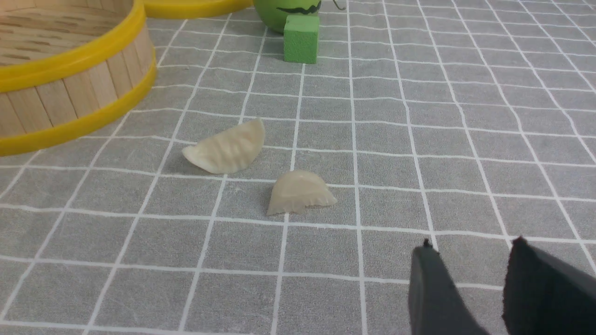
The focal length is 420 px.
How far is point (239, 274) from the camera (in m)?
0.252
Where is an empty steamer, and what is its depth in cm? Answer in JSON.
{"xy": [79, 55], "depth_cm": 30.8}
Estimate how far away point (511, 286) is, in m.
0.106
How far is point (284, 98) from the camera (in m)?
0.393
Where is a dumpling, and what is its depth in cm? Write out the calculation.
Position in the image: (300, 193)
Endpoints: (271, 193), (328, 189)
Span in the image = √((328 − 271)² + (193 − 189)²) = 57 px
Real span ≈ 4.1 cm
Depth = focal length × real span ÷ span in the image = 420 × 4.1 ÷ 57 = 30.2 cm
